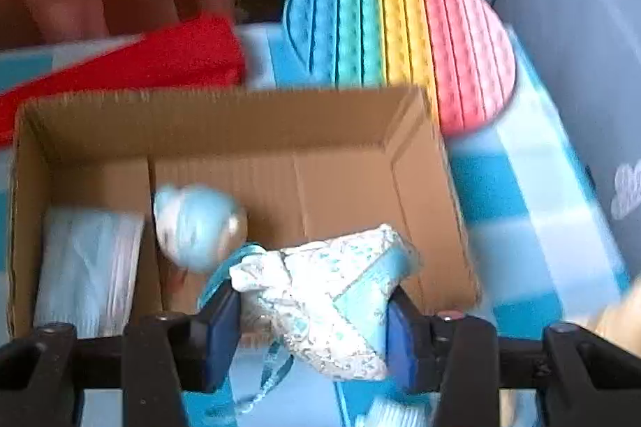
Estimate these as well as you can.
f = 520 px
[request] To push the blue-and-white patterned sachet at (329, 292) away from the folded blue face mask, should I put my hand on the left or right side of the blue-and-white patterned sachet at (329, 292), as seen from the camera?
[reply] left
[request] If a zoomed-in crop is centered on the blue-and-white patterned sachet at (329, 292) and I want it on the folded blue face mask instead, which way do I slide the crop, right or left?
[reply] left
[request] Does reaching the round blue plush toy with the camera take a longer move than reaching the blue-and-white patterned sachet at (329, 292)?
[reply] yes
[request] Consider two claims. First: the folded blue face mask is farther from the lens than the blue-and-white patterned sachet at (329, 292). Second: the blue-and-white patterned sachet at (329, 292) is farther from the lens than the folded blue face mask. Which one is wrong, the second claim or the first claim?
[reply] the second claim
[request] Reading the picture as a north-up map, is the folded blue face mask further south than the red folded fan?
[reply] yes
